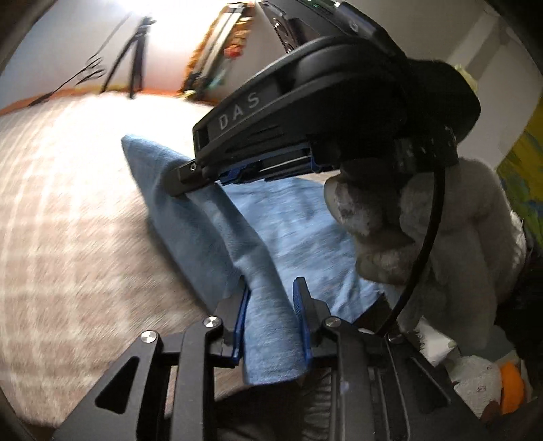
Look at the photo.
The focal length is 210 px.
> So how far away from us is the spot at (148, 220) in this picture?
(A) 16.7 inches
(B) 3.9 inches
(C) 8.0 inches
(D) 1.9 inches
C
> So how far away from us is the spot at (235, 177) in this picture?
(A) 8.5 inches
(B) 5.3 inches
B
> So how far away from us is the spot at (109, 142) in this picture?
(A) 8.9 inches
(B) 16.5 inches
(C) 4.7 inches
A
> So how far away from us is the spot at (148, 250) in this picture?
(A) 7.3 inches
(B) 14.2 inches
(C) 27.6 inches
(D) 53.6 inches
A
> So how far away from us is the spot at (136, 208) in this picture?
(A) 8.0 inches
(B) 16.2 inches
A
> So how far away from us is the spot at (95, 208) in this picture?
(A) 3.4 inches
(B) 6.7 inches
B
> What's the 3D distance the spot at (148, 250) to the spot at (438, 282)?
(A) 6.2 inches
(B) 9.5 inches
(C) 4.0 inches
B
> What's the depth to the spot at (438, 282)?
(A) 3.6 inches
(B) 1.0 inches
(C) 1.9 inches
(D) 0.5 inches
A
